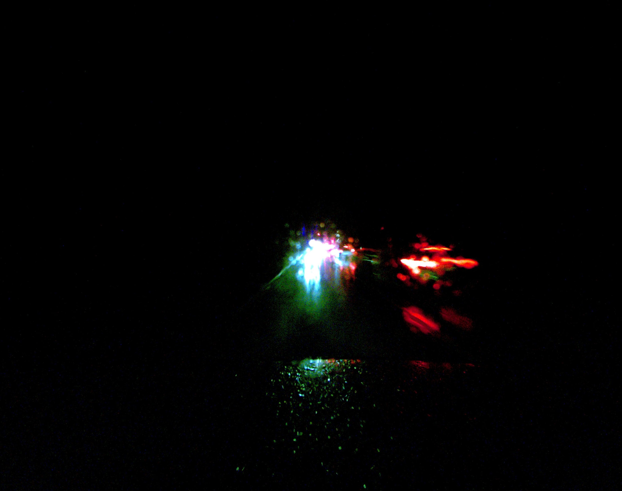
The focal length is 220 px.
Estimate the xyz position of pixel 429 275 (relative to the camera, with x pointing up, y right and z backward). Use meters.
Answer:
(-0.73, 3.14, -5.86)

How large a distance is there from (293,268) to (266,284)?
7.09 metres

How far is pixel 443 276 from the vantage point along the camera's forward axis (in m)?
5.88

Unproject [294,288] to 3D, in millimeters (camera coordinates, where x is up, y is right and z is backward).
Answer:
(-1567, -701, -8396)

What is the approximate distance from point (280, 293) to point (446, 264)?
5.12 m

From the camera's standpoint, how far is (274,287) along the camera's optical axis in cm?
885

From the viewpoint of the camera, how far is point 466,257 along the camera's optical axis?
577 cm

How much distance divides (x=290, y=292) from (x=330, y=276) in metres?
3.36

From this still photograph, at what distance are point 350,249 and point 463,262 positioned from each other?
55.3 feet

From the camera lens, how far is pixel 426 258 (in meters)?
6.04

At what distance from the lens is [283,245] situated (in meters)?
38.1

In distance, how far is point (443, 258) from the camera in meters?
6.01

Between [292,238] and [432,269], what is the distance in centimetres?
5052

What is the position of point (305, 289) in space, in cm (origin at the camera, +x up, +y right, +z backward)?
(-151, -25, -794)

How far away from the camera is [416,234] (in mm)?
54115

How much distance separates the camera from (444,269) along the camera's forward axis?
18.9 feet

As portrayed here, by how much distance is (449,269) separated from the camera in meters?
5.67
